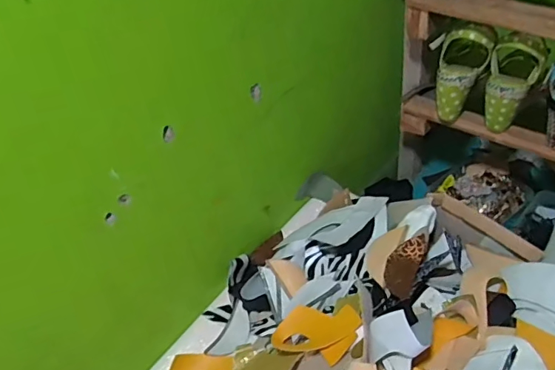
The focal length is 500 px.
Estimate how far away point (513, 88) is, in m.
0.745
